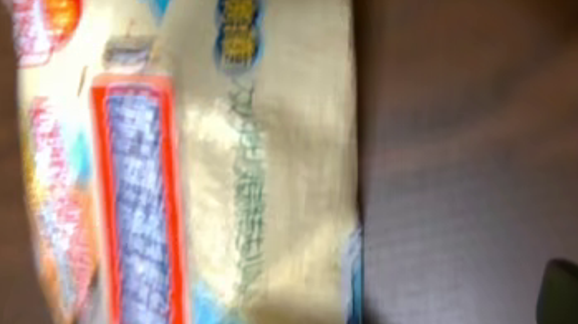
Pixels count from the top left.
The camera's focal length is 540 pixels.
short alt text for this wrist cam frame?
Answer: Blurry printed package on a brown surface
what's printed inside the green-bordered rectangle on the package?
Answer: The rectangle's border is red-orange, not green, and the print inside is too blurry to read.
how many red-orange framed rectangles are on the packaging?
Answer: Just one
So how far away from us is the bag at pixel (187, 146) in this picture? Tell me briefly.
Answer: About 0.144m.
